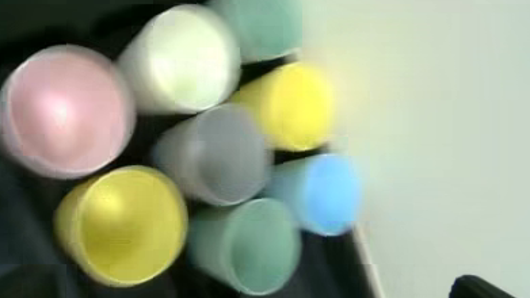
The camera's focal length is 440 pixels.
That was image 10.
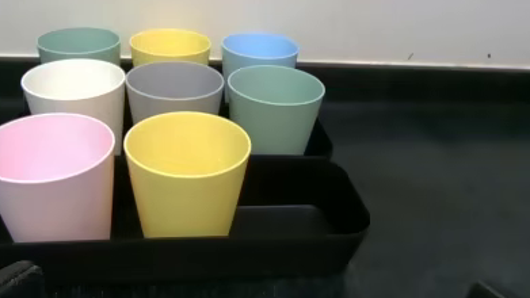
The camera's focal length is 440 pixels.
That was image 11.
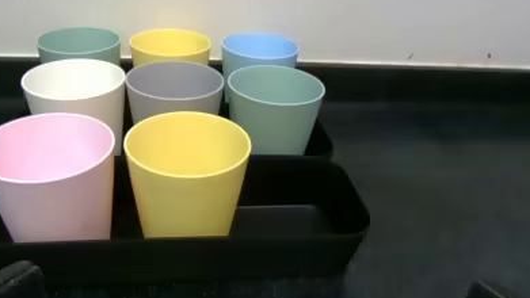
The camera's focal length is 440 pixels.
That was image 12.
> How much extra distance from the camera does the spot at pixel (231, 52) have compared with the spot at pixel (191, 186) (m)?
0.16m
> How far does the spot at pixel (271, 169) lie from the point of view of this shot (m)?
0.33m
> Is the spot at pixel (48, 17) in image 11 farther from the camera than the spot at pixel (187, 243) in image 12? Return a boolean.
True
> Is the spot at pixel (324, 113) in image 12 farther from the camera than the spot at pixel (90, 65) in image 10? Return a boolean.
True
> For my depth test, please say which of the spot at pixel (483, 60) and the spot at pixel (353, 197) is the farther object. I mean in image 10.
The spot at pixel (353, 197)
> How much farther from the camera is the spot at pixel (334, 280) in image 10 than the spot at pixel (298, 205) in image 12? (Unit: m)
0.19m
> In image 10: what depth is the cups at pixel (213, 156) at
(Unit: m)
0.37m
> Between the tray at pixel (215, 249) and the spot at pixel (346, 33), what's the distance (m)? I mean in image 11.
0.32m
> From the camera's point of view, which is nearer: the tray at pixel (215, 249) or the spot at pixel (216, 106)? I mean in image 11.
The tray at pixel (215, 249)
